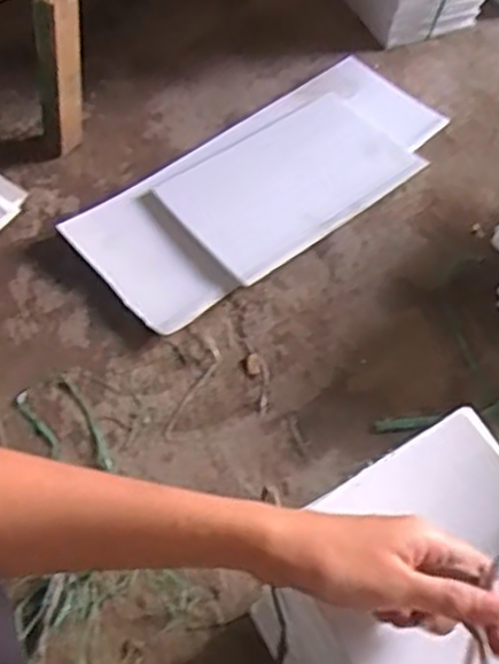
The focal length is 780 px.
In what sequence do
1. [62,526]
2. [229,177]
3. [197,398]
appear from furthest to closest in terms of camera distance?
1. [229,177]
2. [197,398]
3. [62,526]

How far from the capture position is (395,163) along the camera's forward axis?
0.875 meters

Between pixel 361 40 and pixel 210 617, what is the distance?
0.752 metres

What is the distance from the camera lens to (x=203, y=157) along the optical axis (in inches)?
34.90

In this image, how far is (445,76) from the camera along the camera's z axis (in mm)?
1028

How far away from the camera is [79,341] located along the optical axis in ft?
2.533

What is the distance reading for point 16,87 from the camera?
36.66 inches

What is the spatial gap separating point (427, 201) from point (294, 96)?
21.4 cm

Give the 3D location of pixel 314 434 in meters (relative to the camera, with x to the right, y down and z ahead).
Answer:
(0.061, 0.093, 0.754)

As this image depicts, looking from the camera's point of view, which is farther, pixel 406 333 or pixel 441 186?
pixel 441 186

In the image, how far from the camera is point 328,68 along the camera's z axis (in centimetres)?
100.1

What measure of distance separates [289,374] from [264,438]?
2.75 inches

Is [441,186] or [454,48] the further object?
[454,48]

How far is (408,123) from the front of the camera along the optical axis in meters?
0.949

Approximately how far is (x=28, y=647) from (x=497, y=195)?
0.691 metres

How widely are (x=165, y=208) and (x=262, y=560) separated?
0.502 m

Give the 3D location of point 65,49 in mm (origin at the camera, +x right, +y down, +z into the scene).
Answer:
(-189, -289, 759)

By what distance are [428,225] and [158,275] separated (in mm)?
321

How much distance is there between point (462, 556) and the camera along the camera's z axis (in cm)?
42.0

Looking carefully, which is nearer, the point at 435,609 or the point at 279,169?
the point at 435,609

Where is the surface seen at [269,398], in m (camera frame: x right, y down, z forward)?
(0.019, 0.061, 0.767)

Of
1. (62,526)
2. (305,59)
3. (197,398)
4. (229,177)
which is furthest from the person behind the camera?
(305,59)

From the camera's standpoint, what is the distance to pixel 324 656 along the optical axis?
62.9 cm
